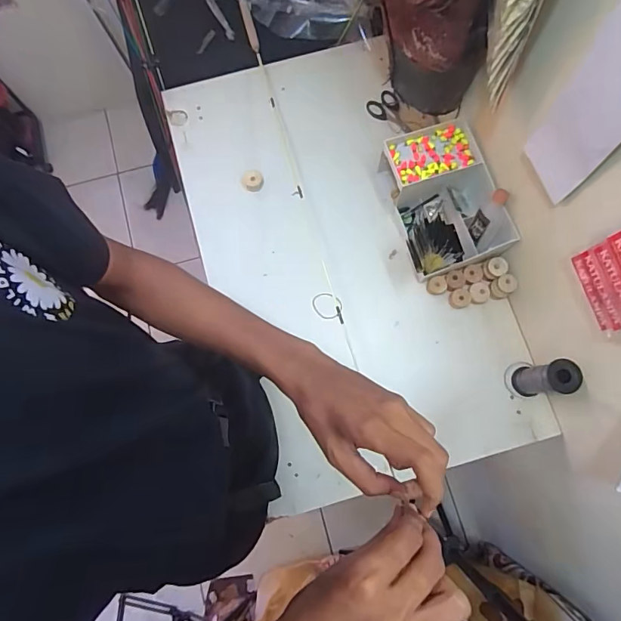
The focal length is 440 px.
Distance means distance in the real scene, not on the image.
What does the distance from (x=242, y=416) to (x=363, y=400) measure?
225mm

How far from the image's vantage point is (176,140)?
2.742 feet

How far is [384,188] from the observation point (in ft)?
2.615

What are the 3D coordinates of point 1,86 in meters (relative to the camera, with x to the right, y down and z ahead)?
(-0.946, -0.685, 1.332)

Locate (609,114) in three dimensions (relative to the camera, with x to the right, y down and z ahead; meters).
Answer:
(0.301, -0.197, 0.439)

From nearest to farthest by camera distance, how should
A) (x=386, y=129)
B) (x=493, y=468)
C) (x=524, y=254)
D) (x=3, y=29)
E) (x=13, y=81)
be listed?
(x=524, y=254), (x=386, y=129), (x=493, y=468), (x=3, y=29), (x=13, y=81)

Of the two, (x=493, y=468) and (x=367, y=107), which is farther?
(x=493, y=468)

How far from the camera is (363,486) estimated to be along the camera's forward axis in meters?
0.336

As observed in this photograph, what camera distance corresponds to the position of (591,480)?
69.7cm

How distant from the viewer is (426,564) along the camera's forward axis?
290 mm

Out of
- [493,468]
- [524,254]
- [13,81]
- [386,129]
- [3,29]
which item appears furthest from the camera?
[13,81]

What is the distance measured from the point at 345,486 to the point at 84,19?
4.961 ft

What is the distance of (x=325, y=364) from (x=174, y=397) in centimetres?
14.0

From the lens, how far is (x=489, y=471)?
1.108 meters

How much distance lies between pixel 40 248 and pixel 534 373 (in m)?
0.647

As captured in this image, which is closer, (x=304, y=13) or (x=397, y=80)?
(x=397, y=80)

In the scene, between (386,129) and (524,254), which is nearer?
(524,254)

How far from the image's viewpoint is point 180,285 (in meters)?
0.424

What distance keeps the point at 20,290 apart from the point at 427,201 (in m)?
0.643

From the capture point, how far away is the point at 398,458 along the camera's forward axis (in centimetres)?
30.3

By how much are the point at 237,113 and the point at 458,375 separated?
25.11 inches

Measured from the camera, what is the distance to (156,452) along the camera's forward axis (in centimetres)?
34.2

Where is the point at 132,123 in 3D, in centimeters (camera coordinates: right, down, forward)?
(-67.3, -70.7, 164.8)
